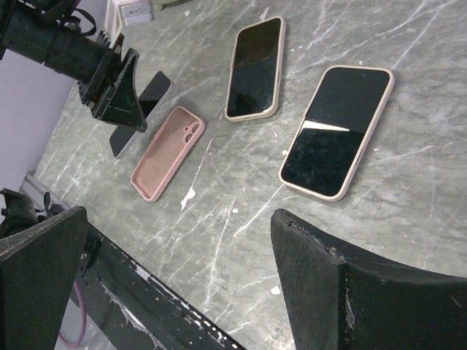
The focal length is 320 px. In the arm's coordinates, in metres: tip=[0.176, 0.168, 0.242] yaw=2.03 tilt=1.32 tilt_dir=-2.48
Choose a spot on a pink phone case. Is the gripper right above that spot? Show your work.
Pink phone case: at (179, 133)
Going straight down, the gripper lands at: (331, 259)
Offset right in the image: about -0.201 m
Offset up in the image: about 0.211 m
Image right, in the arm's axes = (cos(yaw), sin(yaw)) = (cos(2.03), sin(2.03)) = (-0.443, 0.896)
Image up, in the arm's axes = (-sin(yaw), cos(yaw)) = (-0.896, -0.443)
Move = offset right * image right + offset up * image up = -0.201 * (-0.443, 0.896) + 0.211 * (-0.896, -0.443) = (-0.100, -0.274) m
New position = tip + move = (0.176, 0.168) + (-0.100, -0.274) = (0.076, -0.106) m
Distance to move = sqrt((-0.100)^2 + (-0.274)^2) = 0.292 m
Lined up (within 0.02 m)? 0.292 >= 0.02, so no
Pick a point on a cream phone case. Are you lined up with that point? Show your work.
Cream phone case: at (311, 192)
Going straight down, the gripper lands at: (331, 259)
Offset right in the image: about -0.008 m
Offset up in the image: about 0.070 m
Image right, in the arm's axes = (cos(yaw), sin(yaw)) = (cos(2.03), sin(2.03)) = (-0.443, 0.896)
Image up, in the arm's axes = (-sin(yaw), cos(yaw)) = (-0.896, -0.443)
Move = offset right * image right + offset up * image up = -0.008 * (-0.443, 0.896) + 0.070 * (-0.896, -0.443) = (-0.059, -0.038) m
New position = tip + move = (0.176, 0.168) + (-0.059, -0.038) = (0.117, 0.130) m
Distance to move = sqrt((-0.059)^2 + (-0.038)^2) = 0.070 m
Lined up (within 0.02 m)? 0.070 >= 0.02, so no
